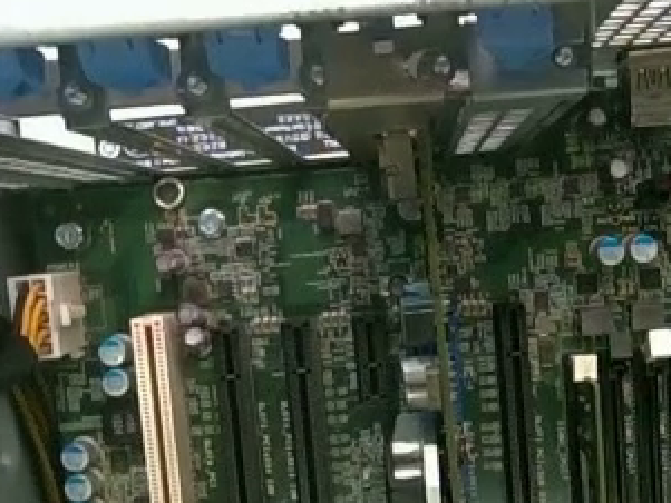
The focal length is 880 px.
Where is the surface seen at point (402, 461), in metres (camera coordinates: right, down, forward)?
(0.015, 0.046, 0.189)

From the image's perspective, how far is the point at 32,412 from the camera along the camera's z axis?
0.26 meters

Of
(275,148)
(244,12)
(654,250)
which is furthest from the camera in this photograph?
(654,250)

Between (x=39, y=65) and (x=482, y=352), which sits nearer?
(x=39, y=65)

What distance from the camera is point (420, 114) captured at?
6.38 inches

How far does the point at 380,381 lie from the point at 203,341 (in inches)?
2.03

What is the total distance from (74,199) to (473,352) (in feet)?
0.41

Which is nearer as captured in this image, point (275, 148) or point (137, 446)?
point (275, 148)

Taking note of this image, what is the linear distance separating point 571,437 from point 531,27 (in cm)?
15.3

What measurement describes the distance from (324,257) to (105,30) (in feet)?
0.50

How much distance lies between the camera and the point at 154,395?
253 millimetres

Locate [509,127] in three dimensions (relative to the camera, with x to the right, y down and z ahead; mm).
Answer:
(37, -26, 187)

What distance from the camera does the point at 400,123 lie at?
0.562 feet

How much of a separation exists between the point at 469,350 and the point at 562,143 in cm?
6.6

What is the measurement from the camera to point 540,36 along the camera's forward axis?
0.14 m

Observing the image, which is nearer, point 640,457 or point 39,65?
point 39,65

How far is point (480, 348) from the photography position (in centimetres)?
25.5

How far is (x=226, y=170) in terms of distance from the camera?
0.26m

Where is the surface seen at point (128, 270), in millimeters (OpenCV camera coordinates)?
(-60, 6, 265)

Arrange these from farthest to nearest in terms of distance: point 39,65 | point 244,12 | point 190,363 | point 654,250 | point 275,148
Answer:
point 190,363
point 654,250
point 275,148
point 39,65
point 244,12

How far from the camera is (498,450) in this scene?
25.4 centimetres

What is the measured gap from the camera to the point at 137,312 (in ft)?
0.87

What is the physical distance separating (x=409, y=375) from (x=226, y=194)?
0.302 ft
